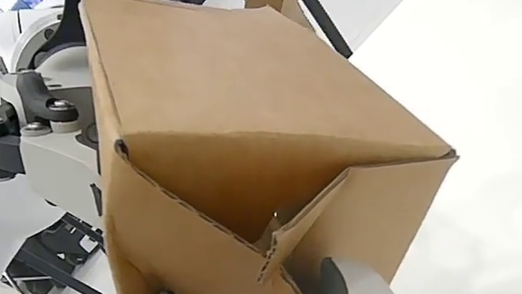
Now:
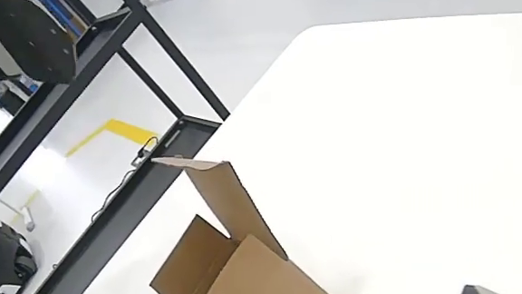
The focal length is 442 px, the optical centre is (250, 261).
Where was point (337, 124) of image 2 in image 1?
[507, 69]
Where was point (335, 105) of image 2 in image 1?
[505, 43]
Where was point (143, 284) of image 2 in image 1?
hidden
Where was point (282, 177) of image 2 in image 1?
hidden
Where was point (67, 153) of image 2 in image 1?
hidden
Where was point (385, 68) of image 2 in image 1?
out of view
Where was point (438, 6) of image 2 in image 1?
out of view
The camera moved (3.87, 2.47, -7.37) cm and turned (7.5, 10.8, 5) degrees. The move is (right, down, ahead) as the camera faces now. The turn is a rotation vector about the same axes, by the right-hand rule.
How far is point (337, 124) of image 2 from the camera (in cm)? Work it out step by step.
Same point in image 1: (507, 69)
Lens distortion: too large to triangulate
Depth by eye ~ 51.1 cm
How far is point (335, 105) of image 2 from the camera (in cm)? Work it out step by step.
Same point in image 1: (505, 43)
Lens distortion: too large to triangulate
Depth by eye ~ 52.9 cm
